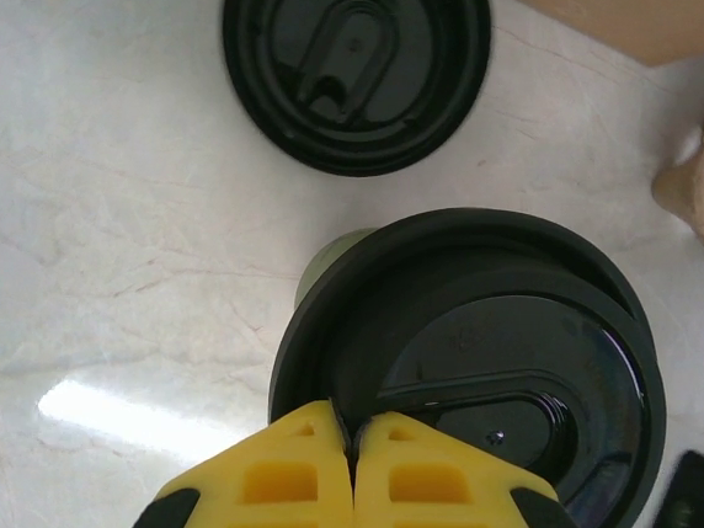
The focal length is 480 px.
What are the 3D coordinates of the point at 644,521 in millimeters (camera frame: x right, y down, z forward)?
(155, 136, 257)

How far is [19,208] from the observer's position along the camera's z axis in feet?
0.583

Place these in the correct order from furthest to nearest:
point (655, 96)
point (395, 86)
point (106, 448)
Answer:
1. point (655, 96)
2. point (106, 448)
3. point (395, 86)

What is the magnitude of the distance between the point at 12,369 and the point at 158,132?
10.8 centimetres

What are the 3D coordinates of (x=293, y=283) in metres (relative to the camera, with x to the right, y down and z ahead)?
(-0.024, 0.008, 0.202)

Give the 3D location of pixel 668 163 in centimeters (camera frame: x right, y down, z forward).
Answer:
(15.0, -4.8, 22.6)

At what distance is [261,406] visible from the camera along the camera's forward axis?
208 mm

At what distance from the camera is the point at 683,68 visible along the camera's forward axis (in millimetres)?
219

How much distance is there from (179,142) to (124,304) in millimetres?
67

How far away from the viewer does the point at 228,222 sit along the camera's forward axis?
0.193m

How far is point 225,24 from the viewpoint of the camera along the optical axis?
15.1cm

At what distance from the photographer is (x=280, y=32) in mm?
168

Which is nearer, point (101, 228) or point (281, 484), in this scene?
point (281, 484)

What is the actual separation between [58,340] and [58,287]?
0.021m

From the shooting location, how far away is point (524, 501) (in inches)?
2.42

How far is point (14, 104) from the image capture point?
172mm

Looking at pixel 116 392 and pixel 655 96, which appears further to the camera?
pixel 655 96

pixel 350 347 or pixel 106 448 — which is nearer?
pixel 350 347

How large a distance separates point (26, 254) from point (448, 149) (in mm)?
172

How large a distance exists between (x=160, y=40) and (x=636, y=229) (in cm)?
22.4

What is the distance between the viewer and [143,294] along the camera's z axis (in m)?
0.191

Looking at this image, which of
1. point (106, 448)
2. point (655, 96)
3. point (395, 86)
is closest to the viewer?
point (395, 86)

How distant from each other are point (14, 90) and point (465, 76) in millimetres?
161
